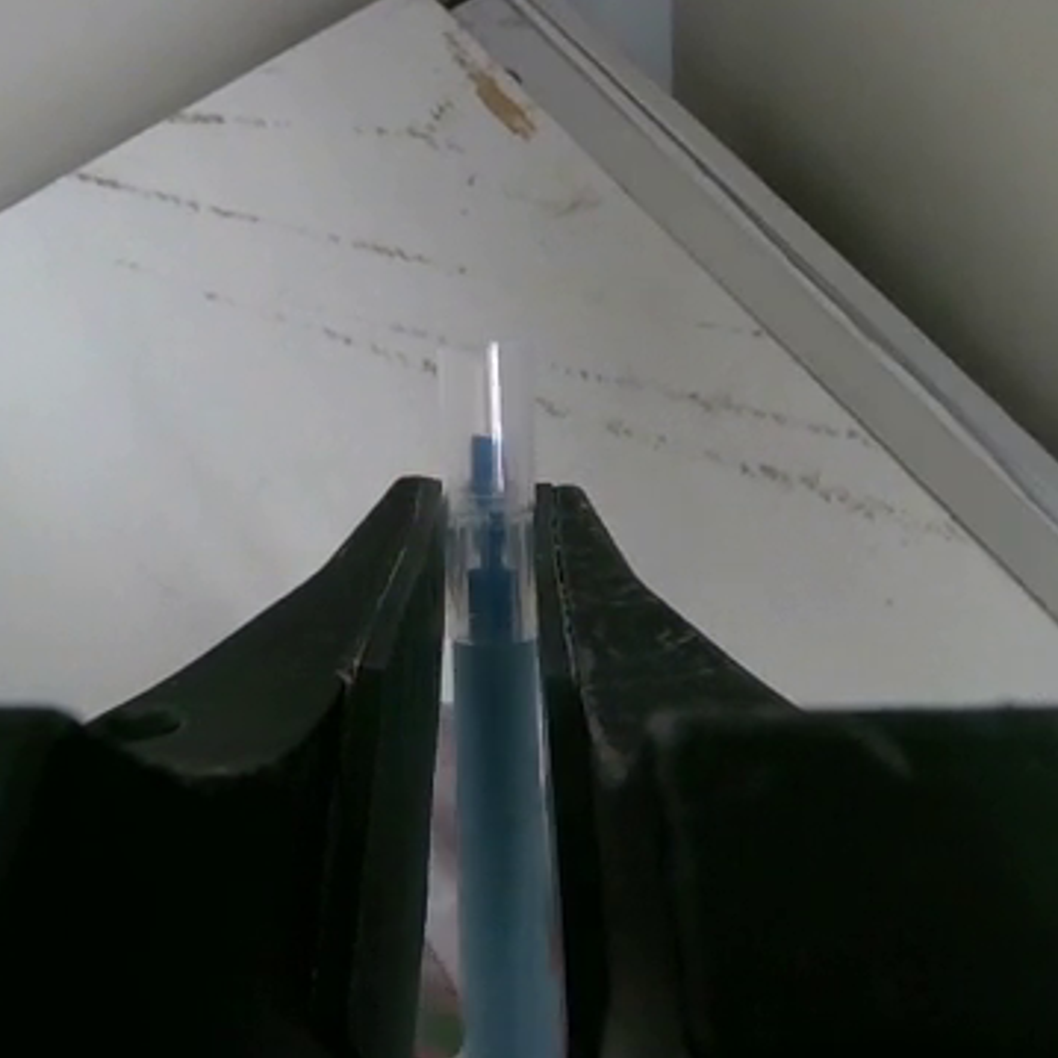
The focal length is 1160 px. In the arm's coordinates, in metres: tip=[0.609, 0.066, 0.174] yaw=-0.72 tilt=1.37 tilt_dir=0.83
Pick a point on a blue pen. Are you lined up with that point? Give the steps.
Blue pen: pixel (478, 378)
Going straight down, the gripper lands at: (490, 504)
Offset right in the picture ~ 0.007 m
Offset up in the picture ~ 0.094 m
Picture right, in the arm's axes = (cos(yaw), sin(yaw)) = (cos(-0.72), sin(-0.72)) = (0.752, -0.659)
Picture up, in the arm's axes = (-sin(yaw), cos(yaw)) = (0.659, 0.752)
Move = offset right * picture right + offset up * picture up = 0.007 * (0.752, -0.659) + 0.094 * (0.659, 0.752) = (0.067, 0.066) m
Goal = tip + move = (0.609, 0.066) + (0.067, 0.066) = (0.676, 0.132) m
Distance to move = sqrt(0.067**2 + 0.066**2) = 0.094 m
Lined up (within 0.02 m)? 0.094 >= 0.02, so no
